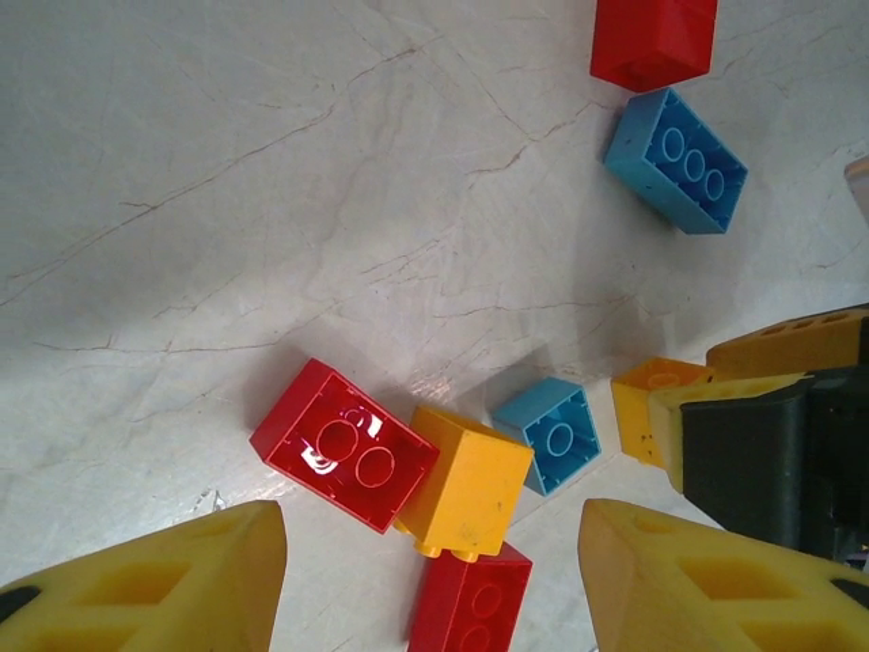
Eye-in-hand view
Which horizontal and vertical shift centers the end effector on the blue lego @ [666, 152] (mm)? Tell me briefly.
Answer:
Shift it 98 millimetres to the right and 41 millimetres up.
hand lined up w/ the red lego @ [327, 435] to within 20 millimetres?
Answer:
no
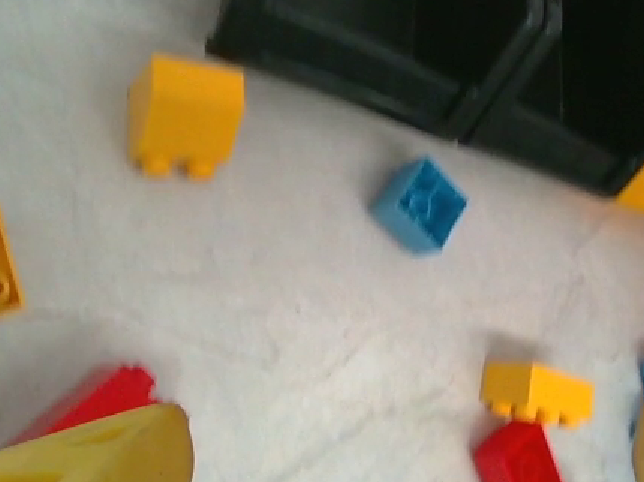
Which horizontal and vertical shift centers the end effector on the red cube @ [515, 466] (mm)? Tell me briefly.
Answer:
Shift it 50 millimetres to the right and 153 millimetres down.
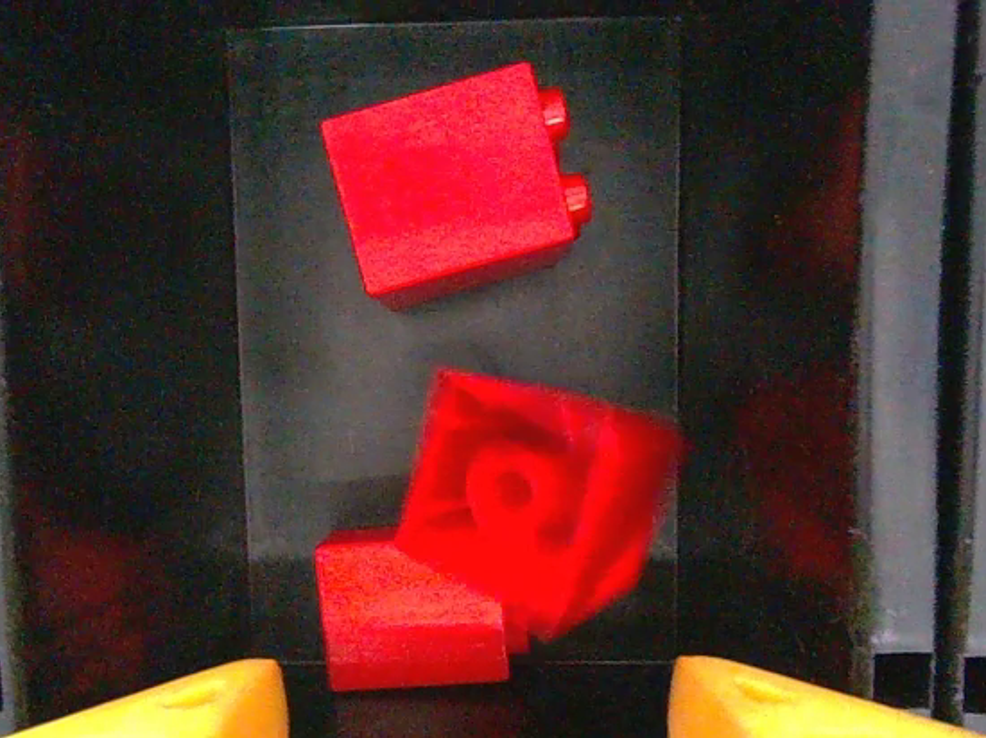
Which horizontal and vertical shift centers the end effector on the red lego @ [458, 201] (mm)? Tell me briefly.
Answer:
Shift it 3 millimetres to the left and 54 millimetres up.
